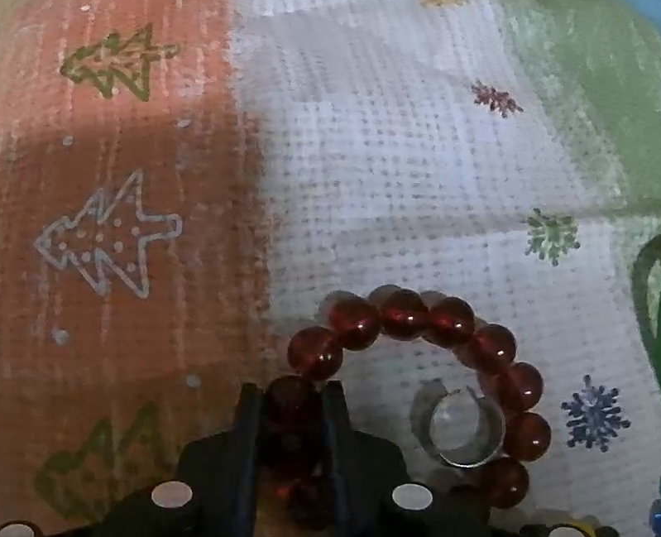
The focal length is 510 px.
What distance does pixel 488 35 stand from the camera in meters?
0.190

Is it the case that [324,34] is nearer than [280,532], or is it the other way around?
[280,532]

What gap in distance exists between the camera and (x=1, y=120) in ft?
0.473

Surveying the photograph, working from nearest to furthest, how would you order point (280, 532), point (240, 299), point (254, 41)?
point (280, 532) < point (240, 299) < point (254, 41)

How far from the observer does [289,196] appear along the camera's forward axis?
14.5 cm

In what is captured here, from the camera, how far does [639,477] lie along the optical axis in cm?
12.5

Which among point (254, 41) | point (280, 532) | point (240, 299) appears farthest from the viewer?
point (254, 41)

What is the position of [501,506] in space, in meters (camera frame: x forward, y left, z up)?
(0.114, -0.045, -0.060)

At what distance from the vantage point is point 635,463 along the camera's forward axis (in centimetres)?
12.6

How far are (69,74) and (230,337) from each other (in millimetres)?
113

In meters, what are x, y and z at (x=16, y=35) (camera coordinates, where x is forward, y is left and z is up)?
(0.160, 0.124, 0.095)

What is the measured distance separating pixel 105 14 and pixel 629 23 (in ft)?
0.849

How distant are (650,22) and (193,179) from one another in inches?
10.54

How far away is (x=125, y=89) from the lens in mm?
154

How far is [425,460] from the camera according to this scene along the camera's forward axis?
12.2 cm

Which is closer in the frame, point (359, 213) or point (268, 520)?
point (268, 520)

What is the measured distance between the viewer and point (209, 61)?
16.3 cm

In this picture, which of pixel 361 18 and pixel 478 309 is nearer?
pixel 478 309

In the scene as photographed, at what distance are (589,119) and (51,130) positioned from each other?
199mm

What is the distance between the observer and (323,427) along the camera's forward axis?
0.361 feet

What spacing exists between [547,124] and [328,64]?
0.276 ft

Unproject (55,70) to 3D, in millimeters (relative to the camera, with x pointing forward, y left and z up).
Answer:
(154, 98, 73)

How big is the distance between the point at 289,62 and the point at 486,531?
0.503 feet
